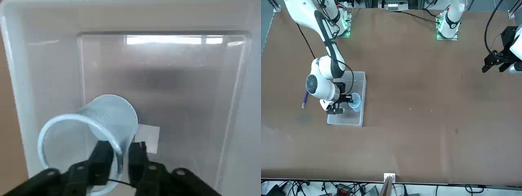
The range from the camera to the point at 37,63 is 16.1 cm.
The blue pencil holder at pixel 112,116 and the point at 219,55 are 14.9 cm apart.
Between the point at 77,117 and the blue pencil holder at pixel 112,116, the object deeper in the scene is the blue pencil holder at pixel 112,116.
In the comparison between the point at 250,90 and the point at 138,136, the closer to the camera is the point at 250,90.
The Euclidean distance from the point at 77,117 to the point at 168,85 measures 12.7 cm.
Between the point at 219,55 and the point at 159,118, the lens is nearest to the point at 219,55.
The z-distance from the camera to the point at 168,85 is 21.4 cm.
